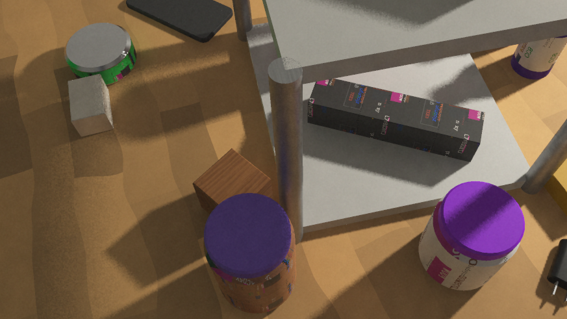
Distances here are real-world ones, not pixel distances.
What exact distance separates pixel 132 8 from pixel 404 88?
399mm

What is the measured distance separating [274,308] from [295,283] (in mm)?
35

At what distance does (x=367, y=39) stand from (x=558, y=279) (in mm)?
337

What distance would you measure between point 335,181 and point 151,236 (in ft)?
0.683

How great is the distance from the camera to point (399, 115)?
56.3cm

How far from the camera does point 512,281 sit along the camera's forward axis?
0.523 m

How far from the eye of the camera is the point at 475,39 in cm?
34.0

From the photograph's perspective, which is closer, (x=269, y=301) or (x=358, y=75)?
(x=269, y=301)

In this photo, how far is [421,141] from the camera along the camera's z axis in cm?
57.2

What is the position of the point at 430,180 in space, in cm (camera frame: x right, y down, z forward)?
(16.0, 2.3, 56.5)

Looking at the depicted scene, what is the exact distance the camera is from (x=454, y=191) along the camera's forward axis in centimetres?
47.1

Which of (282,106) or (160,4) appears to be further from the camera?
(160,4)

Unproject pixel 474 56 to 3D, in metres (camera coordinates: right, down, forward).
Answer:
(0.249, -0.135, 0.677)

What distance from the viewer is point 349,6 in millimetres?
354

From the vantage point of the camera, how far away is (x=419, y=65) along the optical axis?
64.9 cm

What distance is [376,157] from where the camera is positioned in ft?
1.912

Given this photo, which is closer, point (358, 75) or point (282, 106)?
point (282, 106)
